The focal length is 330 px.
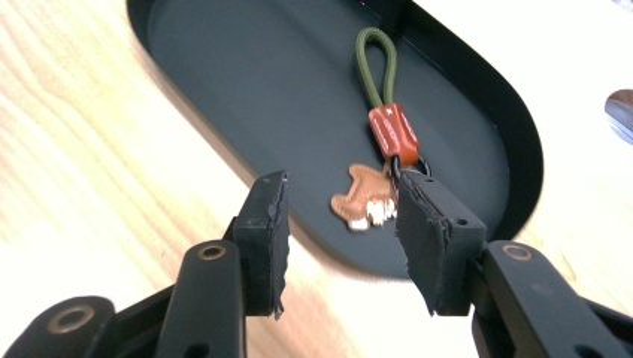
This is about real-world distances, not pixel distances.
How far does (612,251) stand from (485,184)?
3.39 inches

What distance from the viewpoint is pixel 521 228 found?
0.174 metres

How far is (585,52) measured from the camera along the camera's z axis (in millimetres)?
245

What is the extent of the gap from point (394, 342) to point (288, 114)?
0.499 ft

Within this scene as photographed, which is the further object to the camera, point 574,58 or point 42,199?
point 574,58

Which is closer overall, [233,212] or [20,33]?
[233,212]

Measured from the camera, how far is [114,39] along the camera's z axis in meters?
0.229

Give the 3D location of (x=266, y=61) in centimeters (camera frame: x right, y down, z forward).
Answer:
(-3.4, -8.4, 22.9)

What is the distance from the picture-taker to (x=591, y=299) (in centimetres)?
18.9

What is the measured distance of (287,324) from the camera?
178mm

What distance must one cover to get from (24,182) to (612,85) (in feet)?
1.325

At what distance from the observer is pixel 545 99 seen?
23.1 cm

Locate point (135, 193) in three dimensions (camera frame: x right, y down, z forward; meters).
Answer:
(-0.110, 0.008, 0.196)

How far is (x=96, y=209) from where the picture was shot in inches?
7.56

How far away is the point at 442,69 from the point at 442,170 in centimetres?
7.5

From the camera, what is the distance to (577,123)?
0.226m

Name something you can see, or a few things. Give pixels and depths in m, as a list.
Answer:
- keychain [379,134]: 0.207 m
- black oval tray [245,82]: 0.223 m

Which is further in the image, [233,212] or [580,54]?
[580,54]
